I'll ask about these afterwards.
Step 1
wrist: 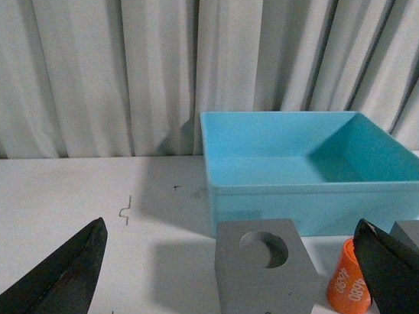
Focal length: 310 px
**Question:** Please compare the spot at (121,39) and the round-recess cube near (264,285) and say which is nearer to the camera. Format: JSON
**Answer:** {"value": "round-recess cube near (264,285)"}

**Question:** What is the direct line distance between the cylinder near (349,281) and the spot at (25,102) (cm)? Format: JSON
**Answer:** {"value_cm": 56.6}

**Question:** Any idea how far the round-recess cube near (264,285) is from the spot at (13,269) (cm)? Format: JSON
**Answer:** {"value_cm": 32.0}

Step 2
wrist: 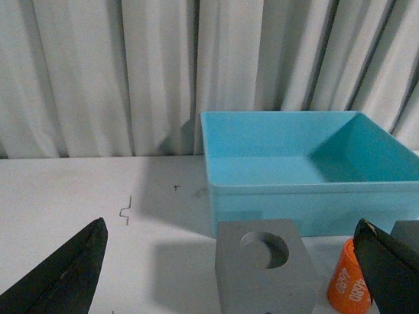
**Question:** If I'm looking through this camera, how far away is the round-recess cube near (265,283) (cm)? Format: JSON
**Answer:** {"value_cm": 28.2}

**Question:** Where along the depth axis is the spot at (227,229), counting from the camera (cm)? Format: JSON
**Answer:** {"value_cm": 34.1}

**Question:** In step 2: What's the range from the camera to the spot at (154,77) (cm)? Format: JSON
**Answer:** {"value_cm": 52.7}

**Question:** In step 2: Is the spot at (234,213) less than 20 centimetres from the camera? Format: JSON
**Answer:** {"value": false}

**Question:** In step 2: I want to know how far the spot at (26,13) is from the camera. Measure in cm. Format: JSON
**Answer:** {"value_cm": 46.2}

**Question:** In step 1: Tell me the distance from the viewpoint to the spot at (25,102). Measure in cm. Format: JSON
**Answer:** {"value_cm": 52.9}

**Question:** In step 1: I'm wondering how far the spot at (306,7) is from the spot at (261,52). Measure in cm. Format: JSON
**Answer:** {"value_cm": 9.7}

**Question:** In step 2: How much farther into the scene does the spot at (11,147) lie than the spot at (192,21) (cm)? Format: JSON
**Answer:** {"value_cm": 9.1}

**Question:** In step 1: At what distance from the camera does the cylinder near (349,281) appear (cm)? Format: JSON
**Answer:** {"value_cm": 32.1}

